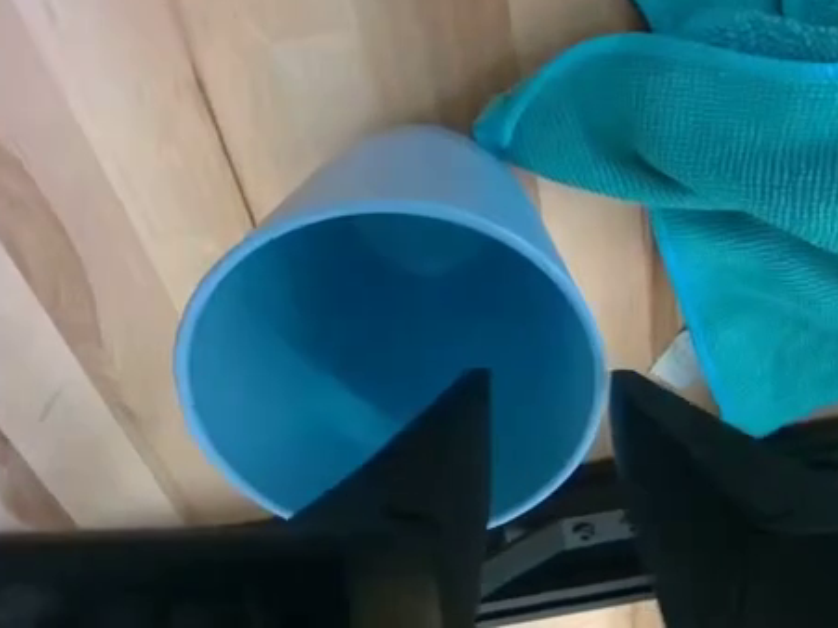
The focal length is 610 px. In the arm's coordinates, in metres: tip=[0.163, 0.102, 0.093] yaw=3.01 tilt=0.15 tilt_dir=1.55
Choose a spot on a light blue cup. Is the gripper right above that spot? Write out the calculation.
Light blue cup: at (392, 285)
Where the gripper would land: (536, 191)
Offset right in the image ≈ -0.048 m
Offset up in the image ≈ -0.029 m
Image right, in the arm's axes = (cos(yaw), sin(yaw)) = (cos(3.01), sin(3.01)) = (-0.991, 0.131)
Image up, in the arm's axes = (-sin(yaw), cos(yaw)) = (-0.131, -0.991)
Move = offset right × image right + offset up × image up = -0.048 × (-0.991, 0.131) + (-0.029) × (-0.131, -0.991) = (0.051, 0.022) m
Goal = tip + move = (0.163, 0.102) + (0.051, 0.022) = (0.214, 0.124) m
Distance to move = √(0.051² + 0.022²) = 0.056 m
Lined up (within 0.02 m)? 0.056 ≥ 0.02, so no
